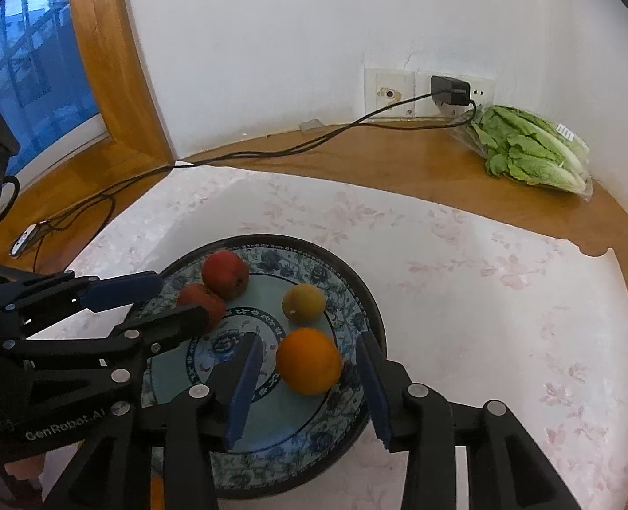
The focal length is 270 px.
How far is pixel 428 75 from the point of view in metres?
0.362

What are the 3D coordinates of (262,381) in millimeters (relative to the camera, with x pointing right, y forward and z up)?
(-29, 141, -71)

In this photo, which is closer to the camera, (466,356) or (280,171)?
(466,356)

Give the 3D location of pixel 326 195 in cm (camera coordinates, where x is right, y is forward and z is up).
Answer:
(1.2, 27.2, 6.0)

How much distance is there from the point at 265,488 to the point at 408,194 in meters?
0.271

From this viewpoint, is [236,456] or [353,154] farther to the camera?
[353,154]

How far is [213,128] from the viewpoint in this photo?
0.392 meters

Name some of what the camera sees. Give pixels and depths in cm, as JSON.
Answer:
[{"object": "small yellow-green fruit", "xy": [304, 302], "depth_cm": 15.4}, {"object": "table", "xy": [377, 166], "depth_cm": 31.0}, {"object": "orange", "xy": [309, 362], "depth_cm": 12.1}]

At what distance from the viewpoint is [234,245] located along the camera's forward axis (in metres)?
0.204

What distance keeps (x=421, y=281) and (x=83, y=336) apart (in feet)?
0.950

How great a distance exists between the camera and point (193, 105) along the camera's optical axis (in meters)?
0.356

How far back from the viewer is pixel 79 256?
255 millimetres

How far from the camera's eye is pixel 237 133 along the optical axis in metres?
0.408

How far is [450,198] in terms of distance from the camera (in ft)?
0.842

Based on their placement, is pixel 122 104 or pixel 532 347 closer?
pixel 532 347

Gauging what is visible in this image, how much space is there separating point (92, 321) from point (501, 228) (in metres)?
0.390

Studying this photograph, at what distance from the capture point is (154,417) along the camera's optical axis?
6.1 cm

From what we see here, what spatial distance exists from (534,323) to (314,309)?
15.8 cm
